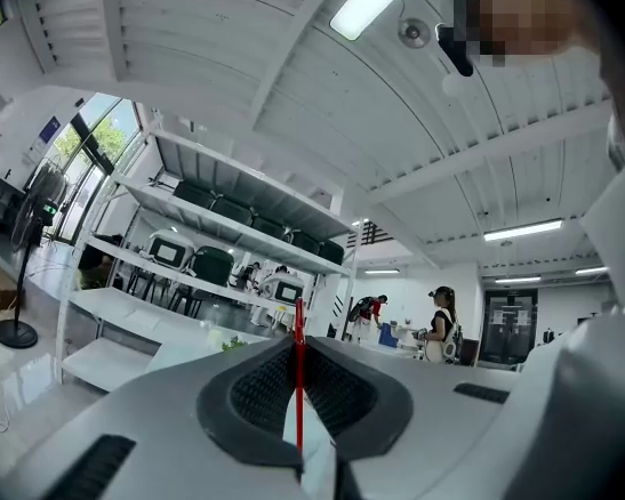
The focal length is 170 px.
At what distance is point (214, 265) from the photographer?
3.622 ft

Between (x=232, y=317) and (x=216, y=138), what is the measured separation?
4886 millimetres

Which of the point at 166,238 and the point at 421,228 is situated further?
the point at 421,228

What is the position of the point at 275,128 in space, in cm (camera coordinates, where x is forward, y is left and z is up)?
(182.8, 42.4, 150.4)

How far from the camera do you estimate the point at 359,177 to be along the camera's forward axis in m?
2.369

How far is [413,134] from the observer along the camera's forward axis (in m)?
1.539

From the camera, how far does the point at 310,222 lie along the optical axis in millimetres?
1773

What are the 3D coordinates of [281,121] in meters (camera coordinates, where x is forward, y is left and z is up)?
(1.736, 0.337, 1.524)

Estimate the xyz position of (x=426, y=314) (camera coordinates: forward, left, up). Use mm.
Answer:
(3904, -2950, -1639)

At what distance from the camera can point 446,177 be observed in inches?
66.11

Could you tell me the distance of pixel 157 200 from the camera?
36.81 inches

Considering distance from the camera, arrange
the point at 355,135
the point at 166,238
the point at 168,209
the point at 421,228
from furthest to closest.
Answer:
the point at 421,228
the point at 355,135
the point at 168,209
the point at 166,238

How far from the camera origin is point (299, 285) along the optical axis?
145.4 cm

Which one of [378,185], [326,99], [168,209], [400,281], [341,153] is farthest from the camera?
[400,281]

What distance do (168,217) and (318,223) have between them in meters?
1.456

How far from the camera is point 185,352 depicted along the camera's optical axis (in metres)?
0.684

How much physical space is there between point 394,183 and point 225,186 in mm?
2118

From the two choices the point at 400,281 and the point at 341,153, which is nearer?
the point at 341,153

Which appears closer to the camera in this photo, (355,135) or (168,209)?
(168,209)

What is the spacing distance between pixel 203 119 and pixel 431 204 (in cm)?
341.2

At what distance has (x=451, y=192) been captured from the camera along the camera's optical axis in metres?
2.081

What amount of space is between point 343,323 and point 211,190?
59.05 inches

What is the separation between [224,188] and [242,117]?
1.035 metres
